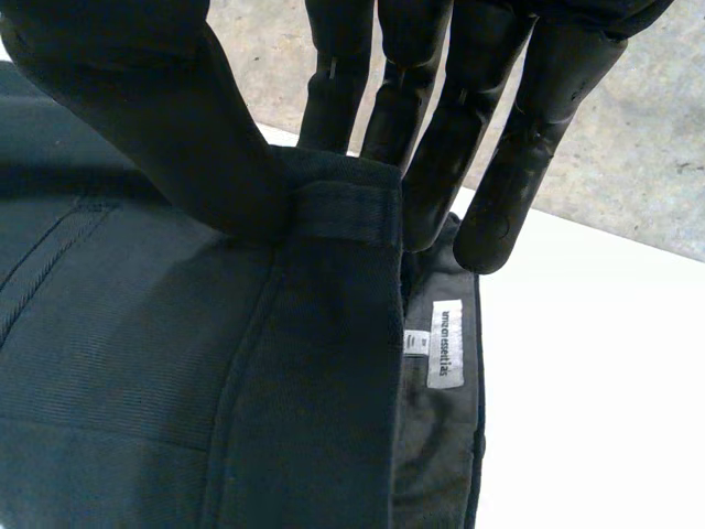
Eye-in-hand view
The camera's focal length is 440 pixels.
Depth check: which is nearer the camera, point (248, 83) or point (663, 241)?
point (663, 241)
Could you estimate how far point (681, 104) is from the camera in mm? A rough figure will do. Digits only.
509
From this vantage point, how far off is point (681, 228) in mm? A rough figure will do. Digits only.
553
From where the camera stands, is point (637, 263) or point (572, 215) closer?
point (637, 263)
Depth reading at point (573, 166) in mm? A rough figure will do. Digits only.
574
